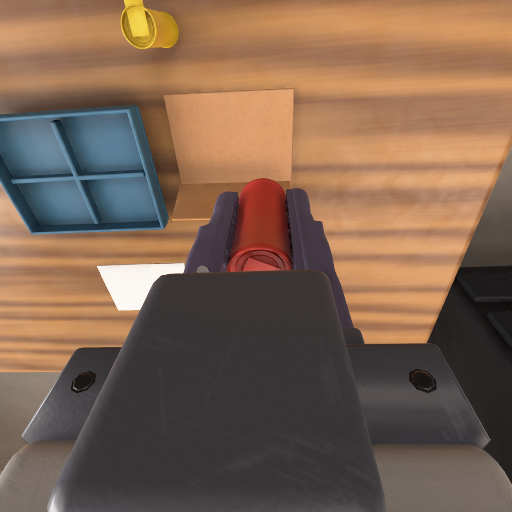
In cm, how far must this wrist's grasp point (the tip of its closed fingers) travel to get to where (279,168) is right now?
20.7

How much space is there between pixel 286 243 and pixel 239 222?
0.026 meters

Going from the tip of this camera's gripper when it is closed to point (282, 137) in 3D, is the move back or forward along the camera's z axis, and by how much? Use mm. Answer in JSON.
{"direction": "forward", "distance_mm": 169}

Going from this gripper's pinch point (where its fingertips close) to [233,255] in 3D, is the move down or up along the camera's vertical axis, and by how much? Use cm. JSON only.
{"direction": "down", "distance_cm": 2.9}

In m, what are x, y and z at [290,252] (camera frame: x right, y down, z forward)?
(0.014, -0.001, 0.123)

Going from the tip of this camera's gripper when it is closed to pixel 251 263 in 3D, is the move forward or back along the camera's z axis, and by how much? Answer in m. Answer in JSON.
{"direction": "back", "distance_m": 0.051}

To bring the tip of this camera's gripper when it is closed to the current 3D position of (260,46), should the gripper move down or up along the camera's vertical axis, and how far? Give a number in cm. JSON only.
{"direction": "up", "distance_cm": 17.7}

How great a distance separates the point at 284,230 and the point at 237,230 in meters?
0.021

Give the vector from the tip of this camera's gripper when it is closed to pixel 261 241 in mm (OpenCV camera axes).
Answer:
(-2, 24, -53)

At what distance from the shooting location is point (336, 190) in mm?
373

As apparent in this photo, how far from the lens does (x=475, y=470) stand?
0.043m

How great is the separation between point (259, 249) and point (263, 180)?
67 millimetres

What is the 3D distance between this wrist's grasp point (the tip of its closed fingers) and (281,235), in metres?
0.048

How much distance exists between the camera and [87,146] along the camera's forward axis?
1.094 ft

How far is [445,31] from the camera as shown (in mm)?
277

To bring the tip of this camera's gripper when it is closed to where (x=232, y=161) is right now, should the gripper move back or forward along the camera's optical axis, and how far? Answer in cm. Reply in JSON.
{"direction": "forward", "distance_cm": 18.7}

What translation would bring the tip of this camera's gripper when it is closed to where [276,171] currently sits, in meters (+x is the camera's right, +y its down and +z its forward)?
(0.021, -0.074, 0.193)

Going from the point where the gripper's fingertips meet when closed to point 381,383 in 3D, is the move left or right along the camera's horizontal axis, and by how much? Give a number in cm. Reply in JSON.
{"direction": "right", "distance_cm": 2.0}

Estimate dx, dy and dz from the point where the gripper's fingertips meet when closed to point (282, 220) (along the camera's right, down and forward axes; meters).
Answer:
(0.009, 0.013, -0.030)

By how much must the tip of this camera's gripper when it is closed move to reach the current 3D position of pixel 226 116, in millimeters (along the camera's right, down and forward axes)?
(-36, -125, 158)
